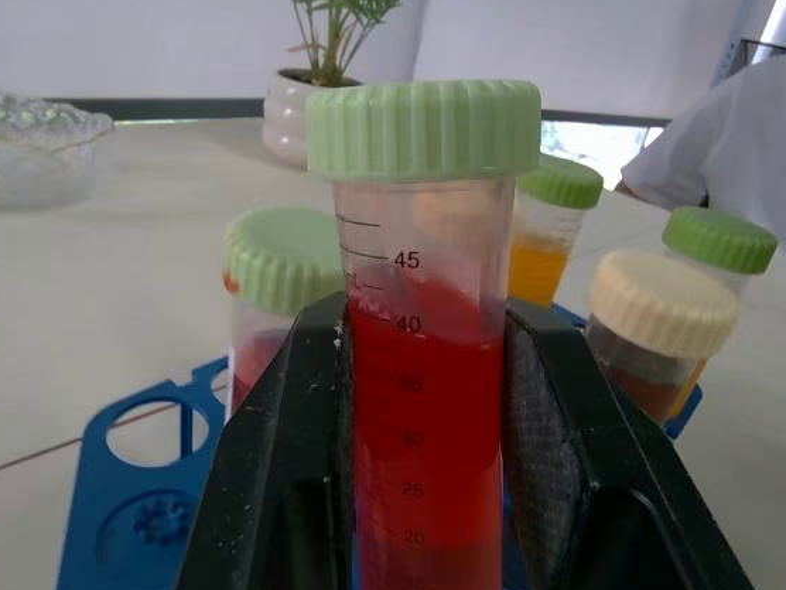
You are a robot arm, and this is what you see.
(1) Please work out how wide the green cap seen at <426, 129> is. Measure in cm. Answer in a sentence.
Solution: In reality, the green cap seen at <426, 129> is 1.2 cm wide.
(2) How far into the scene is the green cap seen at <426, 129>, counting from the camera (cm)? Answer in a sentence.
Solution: From the lens, the green cap seen at <426, 129> is about 6.9 cm away.
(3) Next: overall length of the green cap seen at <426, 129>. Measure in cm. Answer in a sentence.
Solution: Along its longest axis, the green cap seen at <426, 129> measures 3.2 cm.
